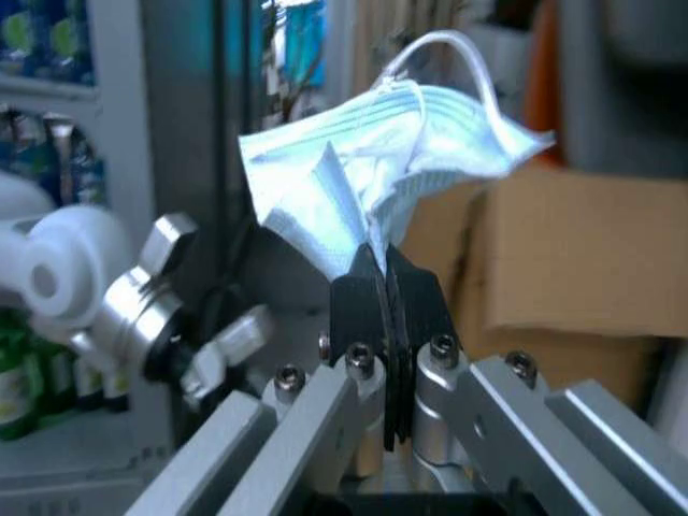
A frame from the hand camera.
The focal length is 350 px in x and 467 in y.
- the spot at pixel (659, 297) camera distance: 473 mm
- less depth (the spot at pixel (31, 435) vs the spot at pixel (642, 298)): The spot at pixel (642, 298)
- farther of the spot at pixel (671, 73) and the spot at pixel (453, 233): The spot at pixel (671, 73)
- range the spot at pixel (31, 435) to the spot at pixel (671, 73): 1363 mm
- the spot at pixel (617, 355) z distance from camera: 546 mm
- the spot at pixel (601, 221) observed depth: 474 mm
